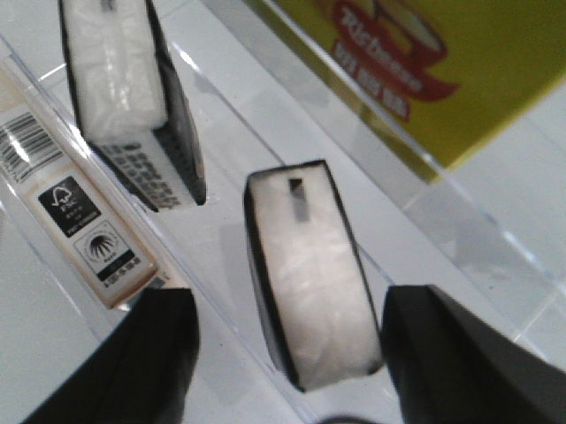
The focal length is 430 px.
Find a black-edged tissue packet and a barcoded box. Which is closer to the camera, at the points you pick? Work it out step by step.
Black-edged tissue packet: at (309, 266), depth ~ 10.6 cm
Barcoded box: at (80, 213), depth ~ 16.9 cm
Compare the depths: 10.6 < 16.9
Closer to the camera: black-edged tissue packet
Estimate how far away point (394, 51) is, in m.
0.122
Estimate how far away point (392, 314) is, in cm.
11.0
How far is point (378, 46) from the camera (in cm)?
12.7
